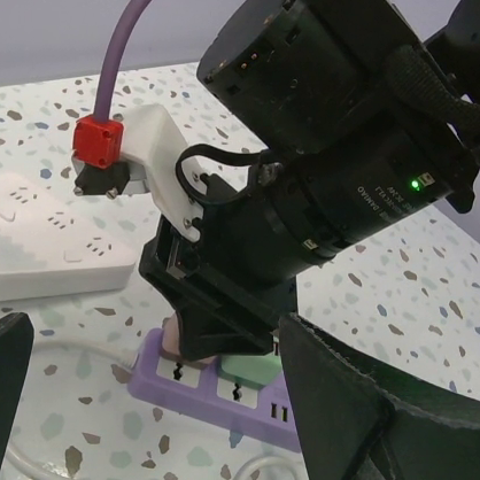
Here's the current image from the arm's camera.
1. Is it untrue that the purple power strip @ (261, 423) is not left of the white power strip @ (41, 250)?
no
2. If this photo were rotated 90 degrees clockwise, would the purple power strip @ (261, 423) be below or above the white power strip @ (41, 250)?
below
